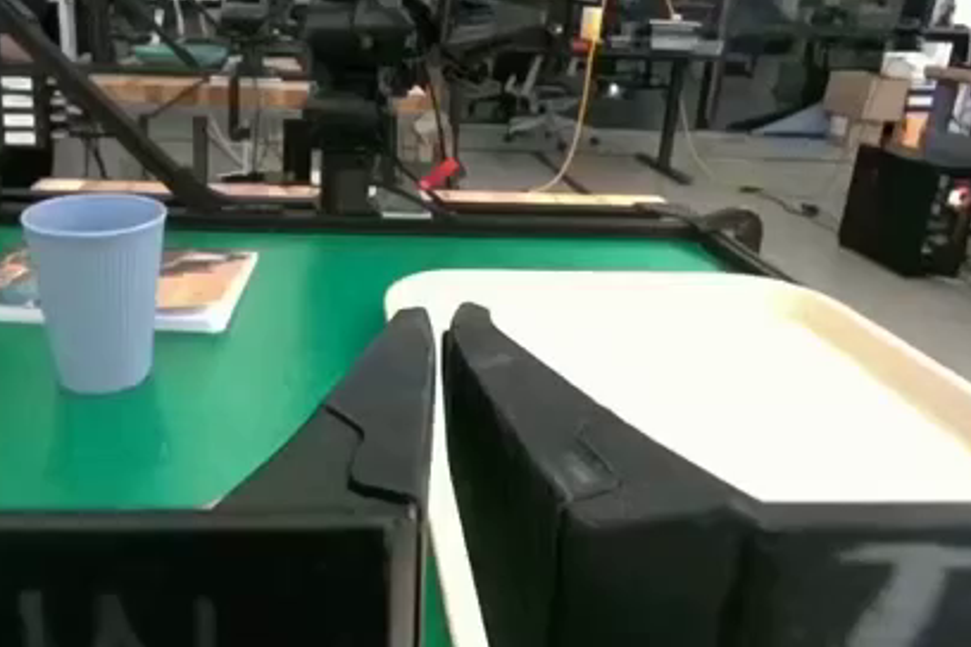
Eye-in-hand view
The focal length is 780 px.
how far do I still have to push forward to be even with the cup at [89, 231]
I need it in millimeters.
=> In the gripper's forward direction, the gap from the tips to the cup at [89, 231] measures 349 mm.
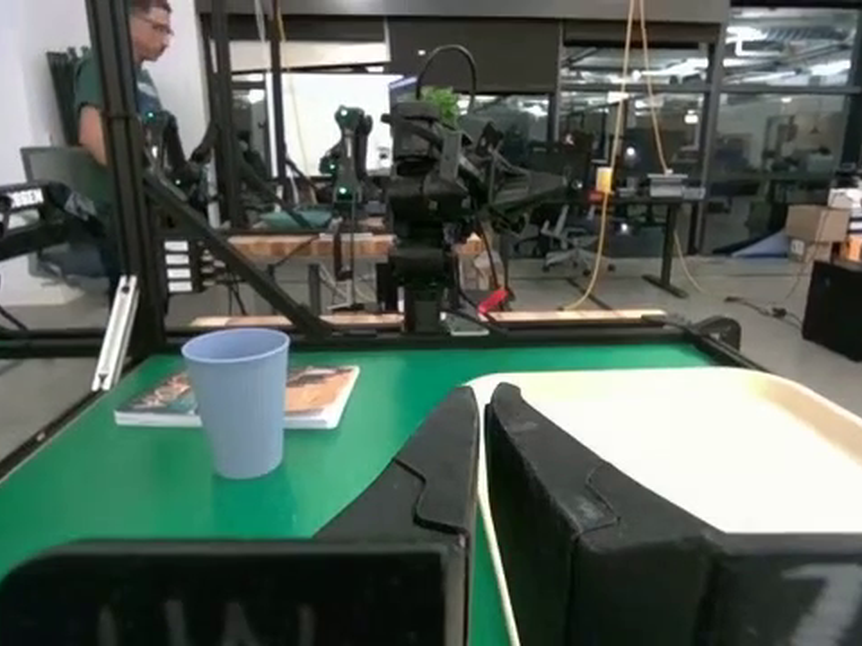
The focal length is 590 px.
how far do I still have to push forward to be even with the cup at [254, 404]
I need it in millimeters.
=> In the gripper's forward direction, the gap from the tips to the cup at [254, 404] measures 309 mm.
